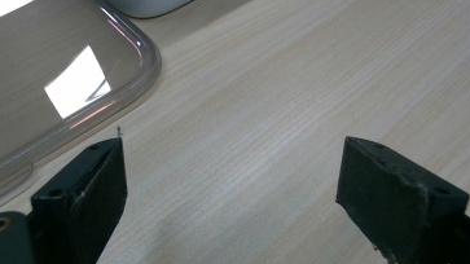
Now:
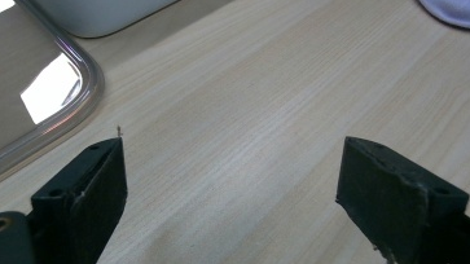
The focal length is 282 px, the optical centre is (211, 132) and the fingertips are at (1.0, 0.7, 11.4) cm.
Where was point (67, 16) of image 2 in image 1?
out of view
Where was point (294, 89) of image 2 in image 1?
[344, 75]
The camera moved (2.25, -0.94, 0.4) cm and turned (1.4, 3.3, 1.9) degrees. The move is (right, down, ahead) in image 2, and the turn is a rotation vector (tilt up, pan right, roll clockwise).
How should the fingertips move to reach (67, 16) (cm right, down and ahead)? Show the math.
Same point in image 1: out of view, so can't triangulate
Depth ~ 19.1 cm
Right of the camera = (x - centre x) * depth / focal length = (67 - 211) * 19.1 / 282 = -9.8 cm
Down from the camera = (y - centre y) * depth / focal length = (16 - 132) * 19.1 / 282 = -7.9 cm
Offset = (right, down, depth) - fingertips = (-9.8, -7.9, 19.1) - (1.0, 0.7, 11.4) = (-10.8, -8.6, 7.7) cm
If I closed now, would that point be between the fingertips? no
